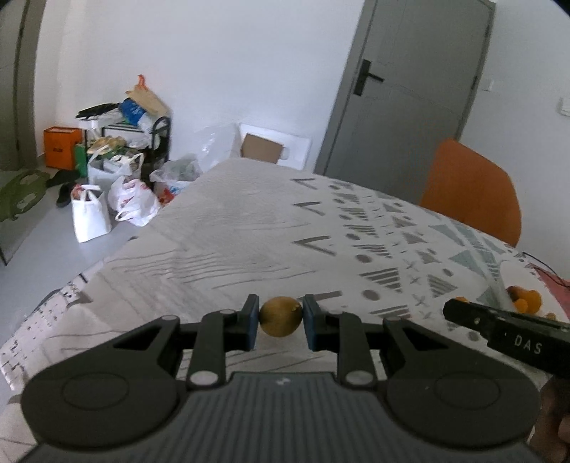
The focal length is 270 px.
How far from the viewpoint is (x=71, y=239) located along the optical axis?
1.117 m

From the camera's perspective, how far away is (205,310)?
18.2 centimetres

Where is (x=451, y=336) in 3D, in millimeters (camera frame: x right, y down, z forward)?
(168, 98, 213)

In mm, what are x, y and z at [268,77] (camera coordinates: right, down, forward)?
(-92, -962, 1381)

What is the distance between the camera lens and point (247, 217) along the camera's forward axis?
299mm

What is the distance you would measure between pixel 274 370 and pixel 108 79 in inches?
84.49

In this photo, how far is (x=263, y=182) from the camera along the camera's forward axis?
388 millimetres

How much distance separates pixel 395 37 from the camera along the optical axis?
1141mm

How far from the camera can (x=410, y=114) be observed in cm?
140.6

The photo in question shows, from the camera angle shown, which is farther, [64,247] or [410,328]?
[64,247]

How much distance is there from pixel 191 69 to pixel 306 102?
2.513ft

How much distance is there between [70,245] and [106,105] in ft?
3.323

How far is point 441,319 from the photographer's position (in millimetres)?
231

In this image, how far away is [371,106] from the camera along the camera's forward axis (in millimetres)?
1412

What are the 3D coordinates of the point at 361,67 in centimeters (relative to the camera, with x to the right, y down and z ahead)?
(46.4, -101.0, 128.6)

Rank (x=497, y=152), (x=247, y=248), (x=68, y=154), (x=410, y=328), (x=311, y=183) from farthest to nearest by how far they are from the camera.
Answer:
(x=68, y=154), (x=497, y=152), (x=311, y=183), (x=247, y=248), (x=410, y=328)

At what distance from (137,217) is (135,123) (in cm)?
59.4

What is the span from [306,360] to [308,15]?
1693mm

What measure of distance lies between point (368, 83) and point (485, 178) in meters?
0.989

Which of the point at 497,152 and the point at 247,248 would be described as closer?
the point at 247,248

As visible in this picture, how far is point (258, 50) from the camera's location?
4.219 ft

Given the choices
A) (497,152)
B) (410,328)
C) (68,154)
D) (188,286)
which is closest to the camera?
(410,328)

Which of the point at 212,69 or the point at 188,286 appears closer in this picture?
the point at 188,286
